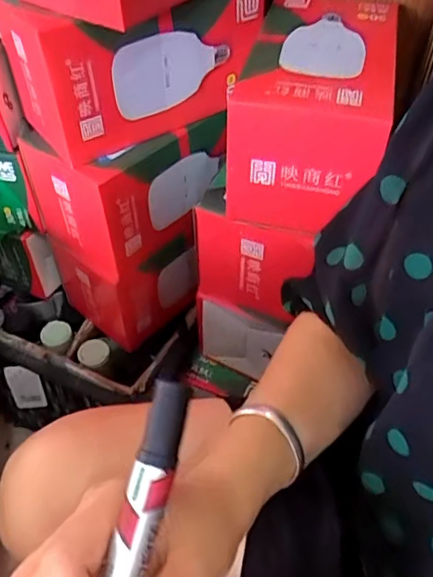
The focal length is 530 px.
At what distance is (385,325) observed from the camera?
0.341 meters

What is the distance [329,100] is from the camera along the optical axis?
1.357ft

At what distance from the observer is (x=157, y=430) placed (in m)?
0.235

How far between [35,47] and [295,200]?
25.2 centimetres

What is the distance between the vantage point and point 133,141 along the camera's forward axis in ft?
1.690

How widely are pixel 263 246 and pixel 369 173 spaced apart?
0.132 metres

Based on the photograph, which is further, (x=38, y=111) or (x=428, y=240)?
(x=38, y=111)

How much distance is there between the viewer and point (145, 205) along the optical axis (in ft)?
1.788

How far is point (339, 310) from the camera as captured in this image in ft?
1.172

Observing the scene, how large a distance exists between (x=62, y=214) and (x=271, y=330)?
264mm

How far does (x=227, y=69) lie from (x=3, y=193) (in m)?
0.284

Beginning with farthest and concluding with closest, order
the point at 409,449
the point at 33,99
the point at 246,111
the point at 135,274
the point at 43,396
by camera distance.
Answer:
1. the point at 43,396
2. the point at 135,274
3. the point at 33,99
4. the point at 246,111
5. the point at 409,449

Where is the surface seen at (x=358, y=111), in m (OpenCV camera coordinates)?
(0.111, -0.138, 0.408)

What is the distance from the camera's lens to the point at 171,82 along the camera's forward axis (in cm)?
50.0

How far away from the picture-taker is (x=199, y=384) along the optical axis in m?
0.690

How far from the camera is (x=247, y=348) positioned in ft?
2.131

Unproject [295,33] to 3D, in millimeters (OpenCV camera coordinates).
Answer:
(73, -238, 484)

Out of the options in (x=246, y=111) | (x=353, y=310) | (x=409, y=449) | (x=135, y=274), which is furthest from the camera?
(x=135, y=274)

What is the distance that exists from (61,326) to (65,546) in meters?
0.482

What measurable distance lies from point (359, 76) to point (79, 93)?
0.784ft

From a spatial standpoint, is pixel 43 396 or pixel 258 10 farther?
pixel 43 396

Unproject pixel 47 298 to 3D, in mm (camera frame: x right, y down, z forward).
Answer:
(-224, 13, 708)
